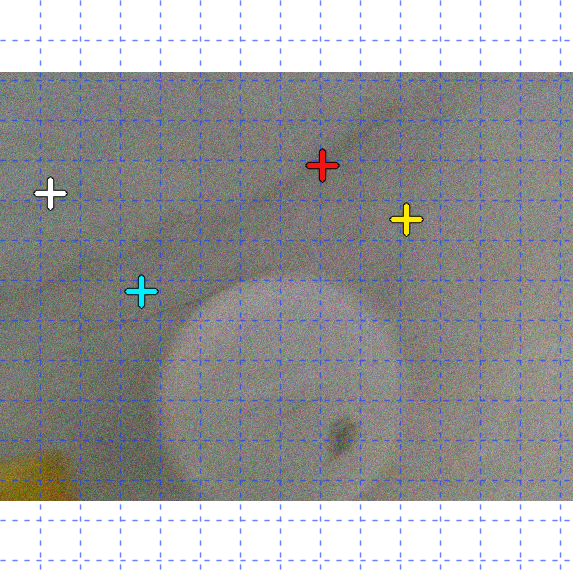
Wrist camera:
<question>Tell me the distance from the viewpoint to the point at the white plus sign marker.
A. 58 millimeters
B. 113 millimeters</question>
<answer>B.</answer>
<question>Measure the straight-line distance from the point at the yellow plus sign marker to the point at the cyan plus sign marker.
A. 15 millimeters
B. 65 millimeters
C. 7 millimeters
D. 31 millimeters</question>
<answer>B.</answer>
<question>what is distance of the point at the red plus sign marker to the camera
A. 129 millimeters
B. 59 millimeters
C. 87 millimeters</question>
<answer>A.</answer>
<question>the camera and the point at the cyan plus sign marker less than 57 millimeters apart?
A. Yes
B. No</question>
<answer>B.</answer>
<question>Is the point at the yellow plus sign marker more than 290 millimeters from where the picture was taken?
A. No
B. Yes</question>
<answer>A.</answer>
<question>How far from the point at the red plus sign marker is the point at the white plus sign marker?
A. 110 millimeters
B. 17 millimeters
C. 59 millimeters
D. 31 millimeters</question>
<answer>C.</answer>
